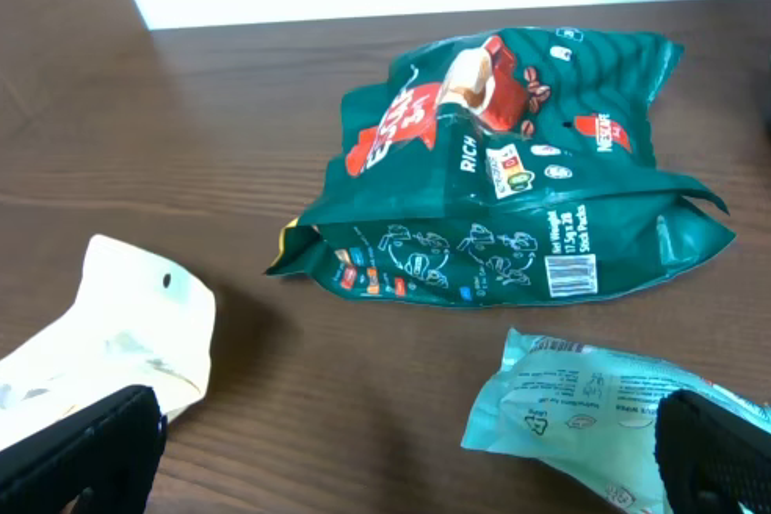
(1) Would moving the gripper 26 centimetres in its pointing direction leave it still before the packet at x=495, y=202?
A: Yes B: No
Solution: B: No
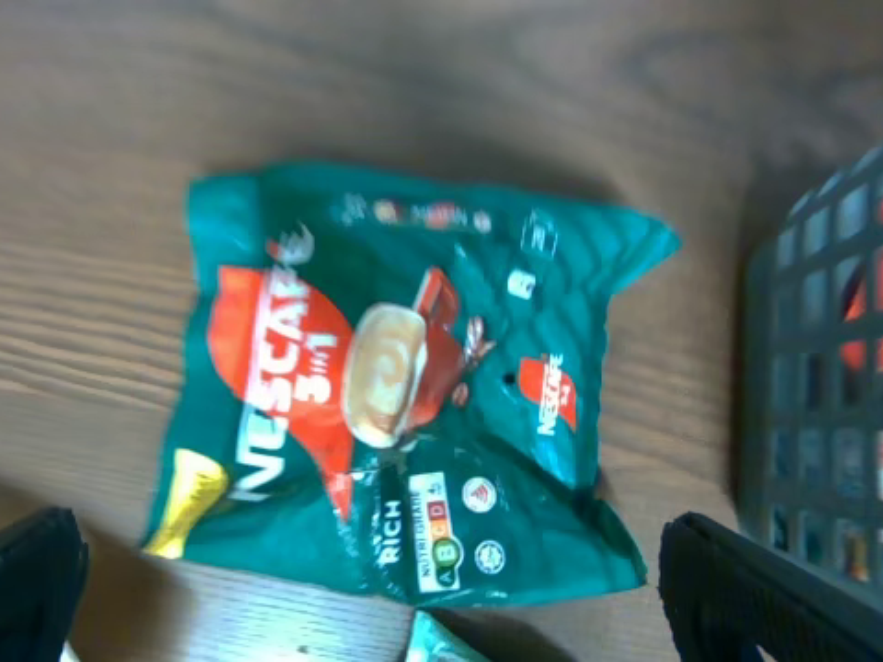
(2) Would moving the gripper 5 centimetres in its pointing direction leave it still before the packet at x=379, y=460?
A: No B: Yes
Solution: B: Yes
